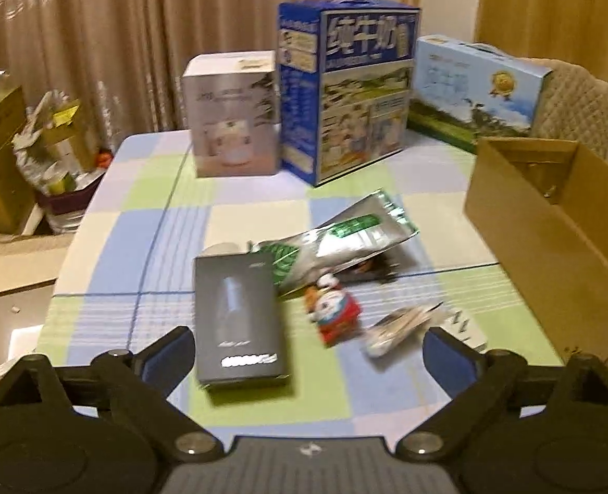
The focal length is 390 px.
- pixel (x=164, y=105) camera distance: 1.44 metres
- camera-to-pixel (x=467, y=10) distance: 0.69 metres
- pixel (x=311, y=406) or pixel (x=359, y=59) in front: pixel (x=311, y=406)
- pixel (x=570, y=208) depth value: 0.56 metres
